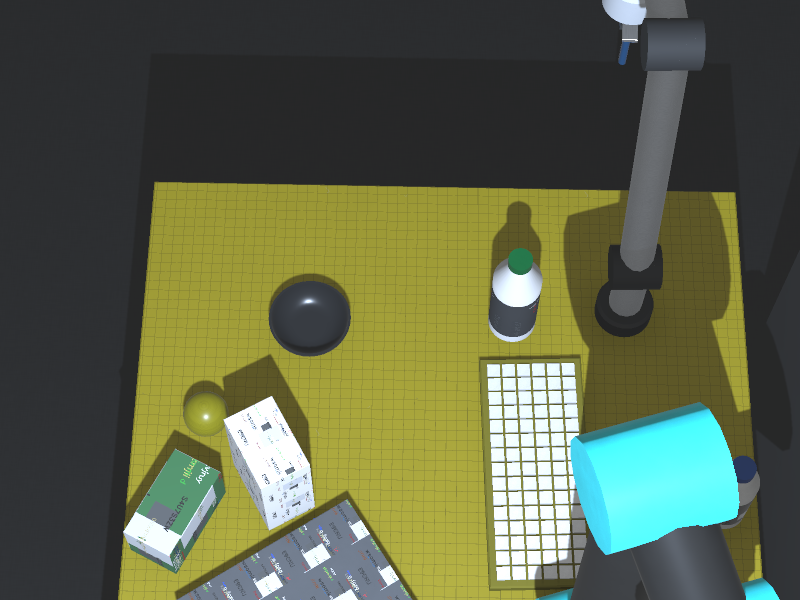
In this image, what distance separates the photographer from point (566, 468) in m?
2.21

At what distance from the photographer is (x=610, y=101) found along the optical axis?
3.35 m

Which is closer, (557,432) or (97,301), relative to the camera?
(557,432)

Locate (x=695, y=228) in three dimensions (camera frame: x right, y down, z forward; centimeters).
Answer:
(39.4, -9.5, 237.1)

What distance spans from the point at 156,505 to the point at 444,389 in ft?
1.31

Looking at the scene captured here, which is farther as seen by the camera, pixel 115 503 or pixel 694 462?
pixel 115 503

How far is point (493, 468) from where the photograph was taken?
2.21m

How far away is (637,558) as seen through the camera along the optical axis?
63.09 inches

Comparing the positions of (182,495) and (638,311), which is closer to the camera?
(182,495)

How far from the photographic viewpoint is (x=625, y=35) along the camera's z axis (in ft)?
7.16

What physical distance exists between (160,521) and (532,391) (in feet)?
1.63

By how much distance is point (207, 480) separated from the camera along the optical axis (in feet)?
7.02

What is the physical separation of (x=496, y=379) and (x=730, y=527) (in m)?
0.34

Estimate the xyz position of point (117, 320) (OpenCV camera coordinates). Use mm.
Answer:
(-501, 36, 3154)

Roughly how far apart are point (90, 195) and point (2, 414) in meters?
0.45

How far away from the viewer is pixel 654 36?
1.87 m

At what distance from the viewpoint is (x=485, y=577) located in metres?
2.17
